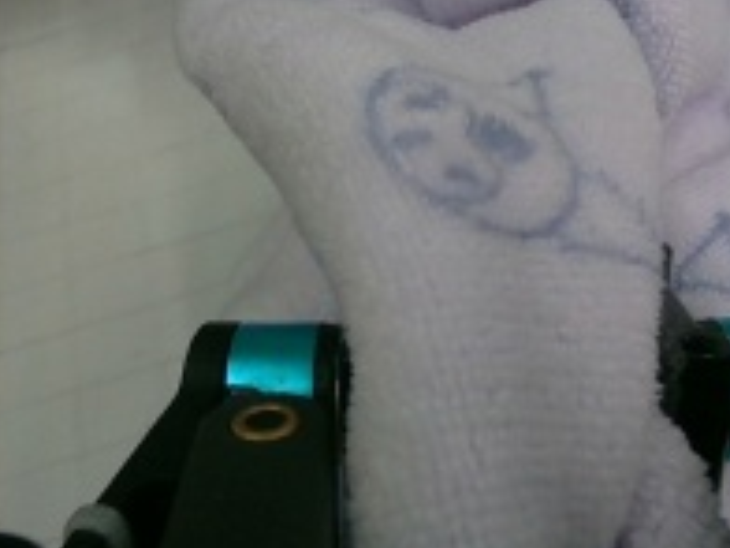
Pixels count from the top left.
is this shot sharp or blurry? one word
Blurry
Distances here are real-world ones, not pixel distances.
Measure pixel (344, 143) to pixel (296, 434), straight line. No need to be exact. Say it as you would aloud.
Three centimetres.
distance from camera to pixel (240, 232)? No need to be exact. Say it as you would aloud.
Twenty-four centimetres.
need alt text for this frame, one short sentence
White knit fabric with a face doodled in blue, next to a black gripper part with a teal band.
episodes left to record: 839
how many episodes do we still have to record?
There are 839 episodes left to record.
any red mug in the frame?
No, no mug here.
